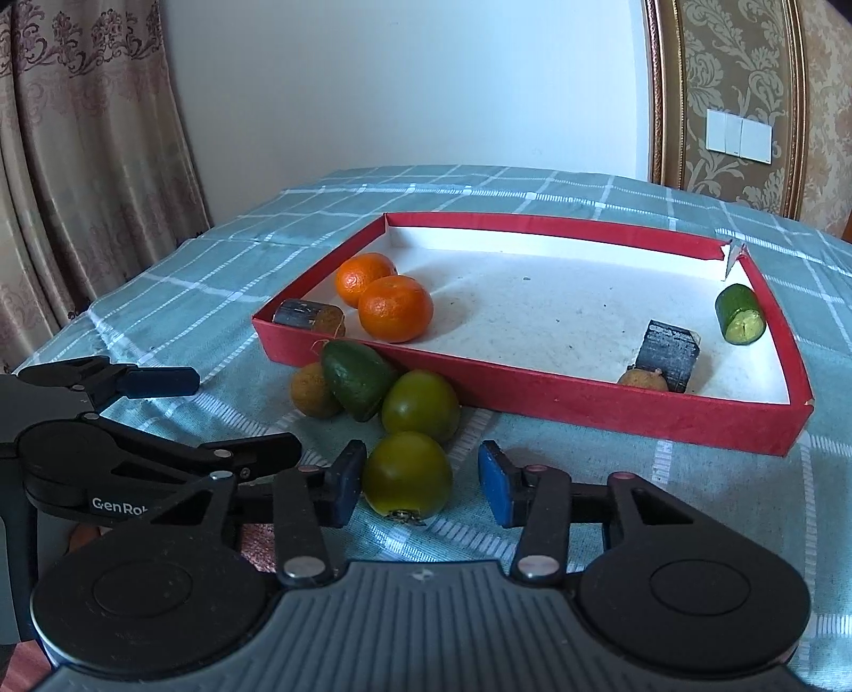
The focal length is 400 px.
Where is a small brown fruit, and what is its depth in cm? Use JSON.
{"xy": [312, 395], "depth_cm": 18.8}
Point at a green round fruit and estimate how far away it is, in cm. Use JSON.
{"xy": [421, 402], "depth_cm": 16.7}
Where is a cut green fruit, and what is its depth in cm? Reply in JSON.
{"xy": [738, 311], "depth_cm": 18.2}
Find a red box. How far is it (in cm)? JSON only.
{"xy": [495, 344], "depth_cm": 23.3}
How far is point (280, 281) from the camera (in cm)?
34.8
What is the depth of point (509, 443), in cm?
17.7
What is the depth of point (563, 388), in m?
0.162
